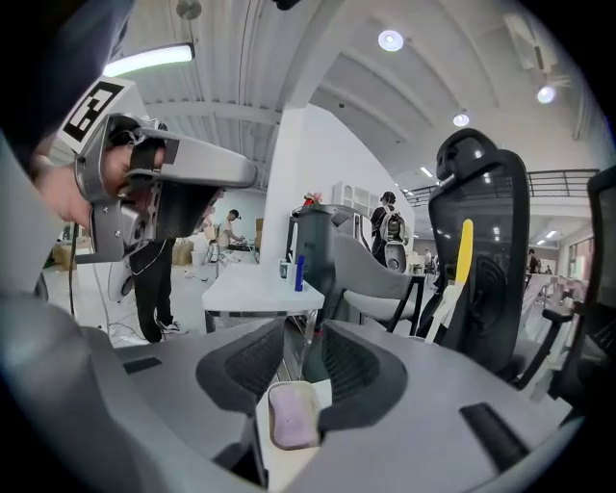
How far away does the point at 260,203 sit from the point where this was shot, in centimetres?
371.9 centimetres.
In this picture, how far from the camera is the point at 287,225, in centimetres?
139.3 centimetres.
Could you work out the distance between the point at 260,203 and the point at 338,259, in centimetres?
353.3 centimetres.
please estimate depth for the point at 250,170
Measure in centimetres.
11.2 centimetres.
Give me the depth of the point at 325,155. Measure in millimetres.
2294 millimetres.
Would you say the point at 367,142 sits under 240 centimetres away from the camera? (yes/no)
No.
